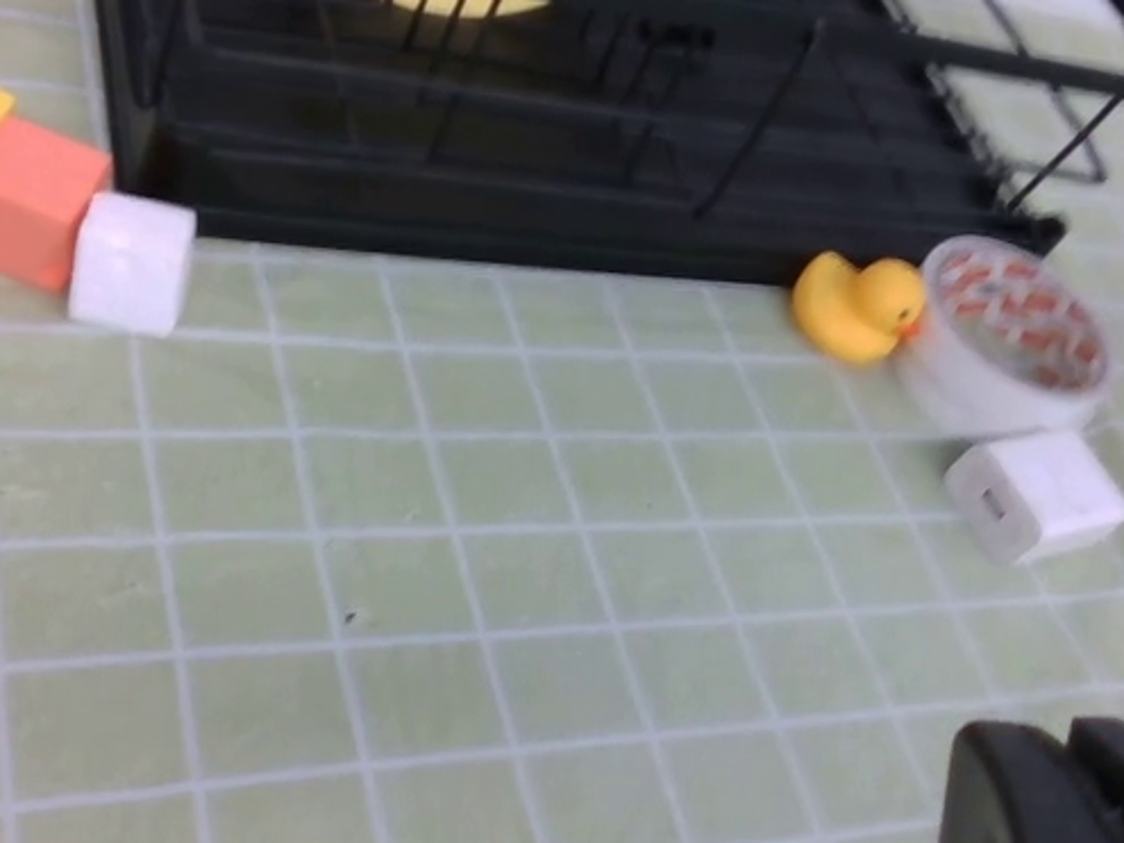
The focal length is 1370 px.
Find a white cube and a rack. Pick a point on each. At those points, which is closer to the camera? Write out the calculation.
White cube: at (135, 241), depth: about 43.2 cm
Rack: at (720, 107), depth: about 64.1 cm
Comparison: 43.2 < 64.1
Closer to the camera: white cube
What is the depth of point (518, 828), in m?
0.398
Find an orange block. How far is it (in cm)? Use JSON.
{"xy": [30, 185], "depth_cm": 42.9}
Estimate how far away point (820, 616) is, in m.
0.491
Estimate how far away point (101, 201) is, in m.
0.435
